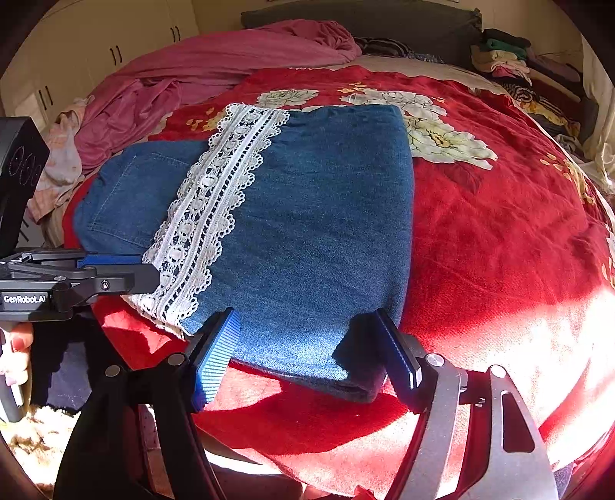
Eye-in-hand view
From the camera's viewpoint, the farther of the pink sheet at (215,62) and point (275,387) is the pink sheet at (215,62).
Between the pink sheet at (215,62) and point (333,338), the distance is 83.3 cm.
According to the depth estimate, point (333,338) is 10.3 cm from the camera.
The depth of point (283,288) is 11.9 cm.
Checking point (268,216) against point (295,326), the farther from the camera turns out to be point (268,216).
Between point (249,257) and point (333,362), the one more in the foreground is point (333,362).
